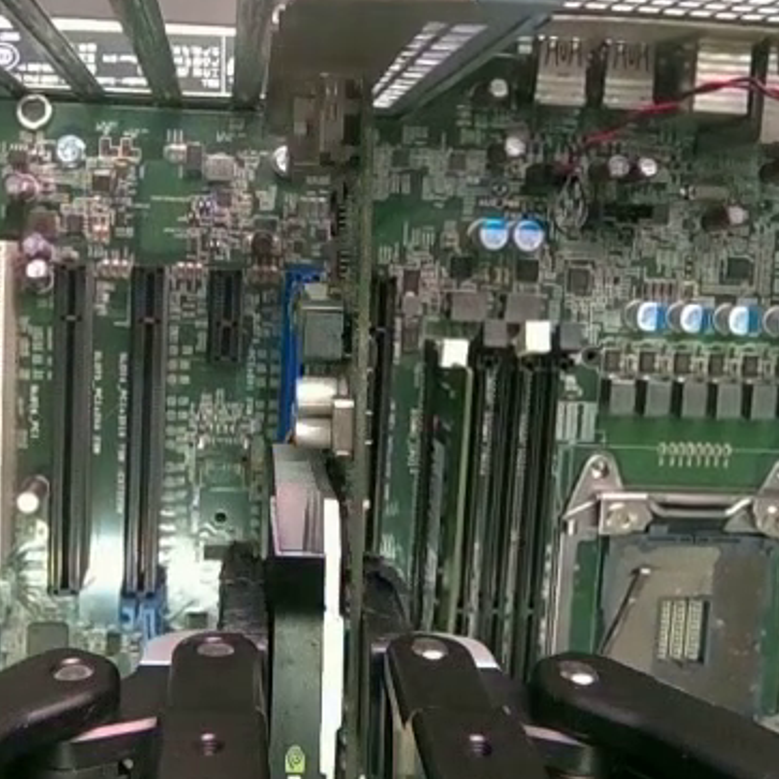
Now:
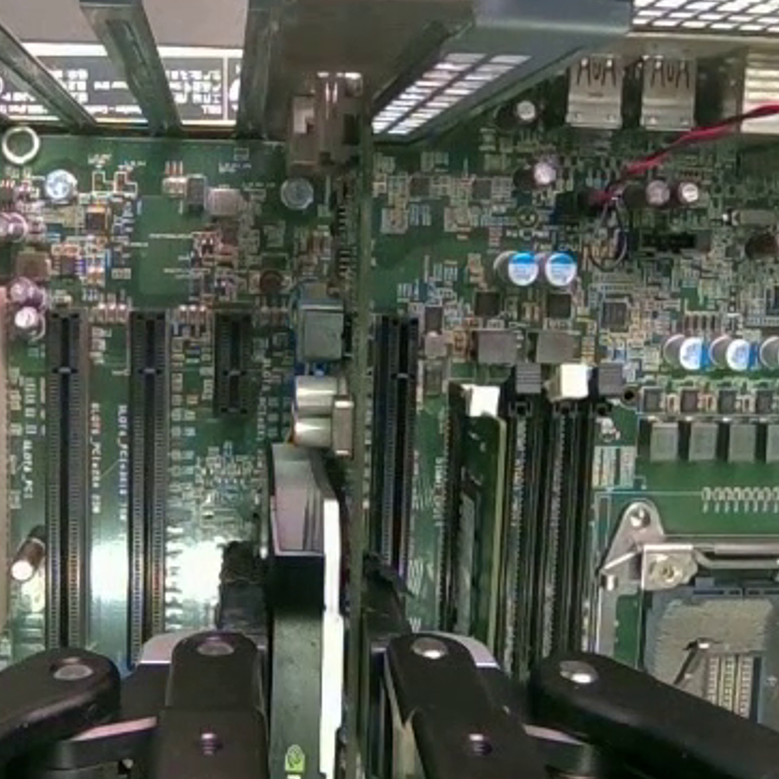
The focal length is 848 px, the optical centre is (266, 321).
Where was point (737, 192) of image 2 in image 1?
[694, 168]
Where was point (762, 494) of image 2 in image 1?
[714, 450]
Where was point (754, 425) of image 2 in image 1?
[706, 385]
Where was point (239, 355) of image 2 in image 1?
[231, 308]
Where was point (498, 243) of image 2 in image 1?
[472, 211]
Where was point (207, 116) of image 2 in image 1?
[206, 89]
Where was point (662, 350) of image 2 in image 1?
[622, 314]
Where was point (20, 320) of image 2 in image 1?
[31, 271]
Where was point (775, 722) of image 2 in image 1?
[722, 661]
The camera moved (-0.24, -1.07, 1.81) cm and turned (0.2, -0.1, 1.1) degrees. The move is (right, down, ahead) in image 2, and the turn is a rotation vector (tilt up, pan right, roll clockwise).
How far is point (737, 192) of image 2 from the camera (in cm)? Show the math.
Match in image 1: (694, 168)
Lens distortion: small
Without the rotation = (694, 168) rotated by (-0.2, 0.1, -1.1) degrees = (693, 163)
Disparity in x = 693 - 737 = -44 px
Pixels from centre = 693 - 266 = 427 px
Depth = (focal length · move right - pixels from centre · move ahead) / disparity = (848 · (-0.24) - 427 · 1.81) / (-44) = (-203.52 - 772.87) / (-44) = -976.39 / (-44) = 22.2 cm
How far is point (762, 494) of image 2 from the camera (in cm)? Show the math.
Match in image 1: (714, 450)
Lens distortion: small
Without the rotation = (714, 450) rotated by (-0.2, 0.1, -1.1) degrees = (719, 444)
Disparity in y = 444 - 494 = -50 px
Pixels from centre = 444 - 321 = 123 px
Depth = (focal length · move down - pixels from centre · move ahead) / disparity = (848 · (-1.07) - 123 · 1.81) / (-50) = (-907.36 - 222.63) / (-50) = -1129.99 / (-50) = 22.6 cm
